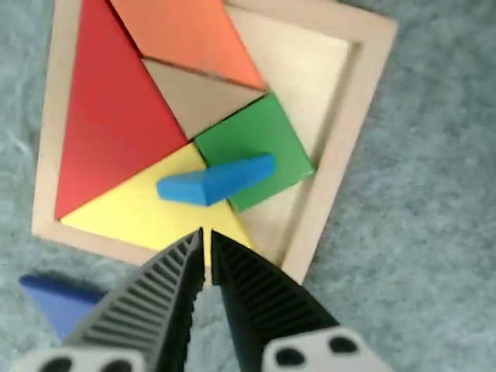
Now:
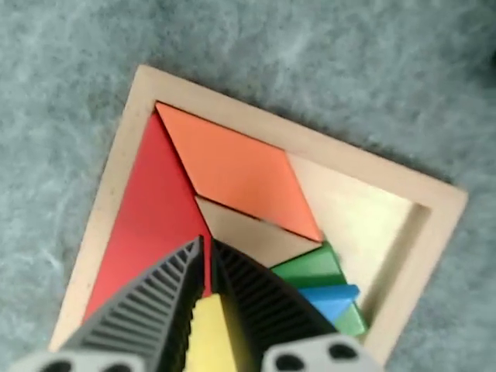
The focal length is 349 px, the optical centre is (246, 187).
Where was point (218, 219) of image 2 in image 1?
[168, 81]
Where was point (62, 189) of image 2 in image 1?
[17, 71]
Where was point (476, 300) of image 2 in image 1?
[416, 136]
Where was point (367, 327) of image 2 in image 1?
[315, 169]
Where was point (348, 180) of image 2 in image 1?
[286, 28]
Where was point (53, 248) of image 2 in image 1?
[19, 133]
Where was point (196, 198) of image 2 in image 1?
[143, 60]
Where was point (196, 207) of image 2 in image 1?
[145, 71]
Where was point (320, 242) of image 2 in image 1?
[264, 90]
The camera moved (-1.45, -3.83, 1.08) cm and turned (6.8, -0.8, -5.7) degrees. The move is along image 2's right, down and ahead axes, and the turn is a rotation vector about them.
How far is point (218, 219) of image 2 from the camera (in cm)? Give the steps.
In image 1: (168, 81)
Lens distortion: small
Corrected for the turn = (168, 81) rotated by (-6.8, 0.8, 5.7) degrees = (184, 118)
Parallax in y = 118 - 219 = -101 px
Pixels from centre = 118 - 187 = -69 px
Depth = (focal length * move down - pixels from centre * move ahead) / parallax = (349 * (-3.83) - (-69) * 1.08) / (-101) = (-1336.67 - (-74.52)) / (-101) = -1262.15 / (-101) = 12.5 cm
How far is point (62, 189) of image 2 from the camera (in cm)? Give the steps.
In image 1: (17, 71)
Lens distortion: small
Corrected for the turn = (17, 71) rotated by (-6.8, 0.8, 5.7) degrees = (42, 95)
Parallax in y = 95 - 189 = -94 px
Pixels from centre = 95 - 187 = -92 px
Depth = (focal length * move down - pixels from centre * move ahead) / parallax = (349 * (-3.83) - (-92) * 1.08) / (-94) = (-1336.67 - (-99.36)) / (-94) = -1237.31 / (-94) = 13.2 cm
